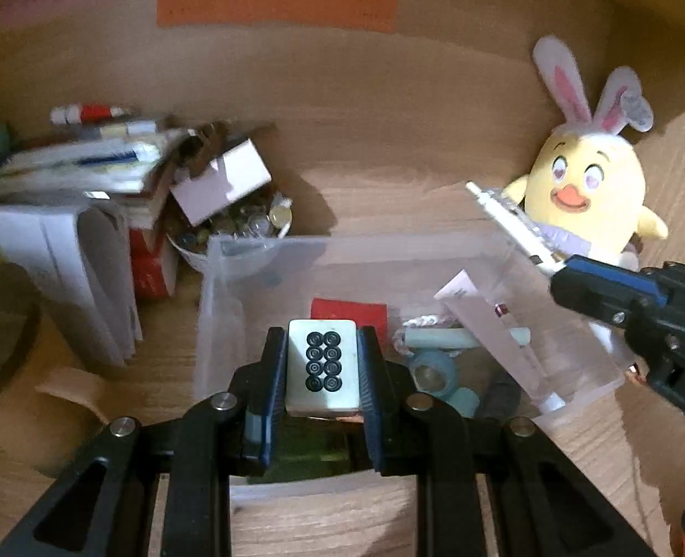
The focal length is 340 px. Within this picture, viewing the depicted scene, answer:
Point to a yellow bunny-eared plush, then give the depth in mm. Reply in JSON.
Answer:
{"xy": [594, 193], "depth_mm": 267}

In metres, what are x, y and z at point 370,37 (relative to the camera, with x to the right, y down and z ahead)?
(0.028, -0.210, 0.243)

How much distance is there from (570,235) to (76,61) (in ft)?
1.610

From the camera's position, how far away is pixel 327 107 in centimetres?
28.2

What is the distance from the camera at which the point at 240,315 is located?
0.253 meters

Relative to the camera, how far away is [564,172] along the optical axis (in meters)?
0.292

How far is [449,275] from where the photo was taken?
283mm

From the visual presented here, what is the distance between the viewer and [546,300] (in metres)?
0.245

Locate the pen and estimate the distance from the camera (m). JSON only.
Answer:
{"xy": [511, 226], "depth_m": 0.156}

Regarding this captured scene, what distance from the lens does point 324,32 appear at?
0.232 metres

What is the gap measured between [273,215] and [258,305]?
0.246 feet

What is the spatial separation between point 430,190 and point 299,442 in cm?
30.8

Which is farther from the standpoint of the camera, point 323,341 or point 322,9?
point 322,9

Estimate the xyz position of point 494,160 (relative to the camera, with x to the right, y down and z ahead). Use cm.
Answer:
(18.6, -13.9, 36.4)

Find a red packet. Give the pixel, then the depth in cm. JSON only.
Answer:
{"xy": [351, 309], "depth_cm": 24.4}

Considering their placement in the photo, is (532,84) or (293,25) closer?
(293,25)

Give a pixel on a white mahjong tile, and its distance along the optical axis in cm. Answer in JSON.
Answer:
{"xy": [322, 364], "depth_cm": 11.3}

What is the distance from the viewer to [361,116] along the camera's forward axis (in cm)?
29.6

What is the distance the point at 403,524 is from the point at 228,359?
0.151m

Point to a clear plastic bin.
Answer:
(235, 276)

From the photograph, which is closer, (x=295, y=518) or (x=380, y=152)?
(x=295, y=518)

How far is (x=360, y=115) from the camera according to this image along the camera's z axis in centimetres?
29.4
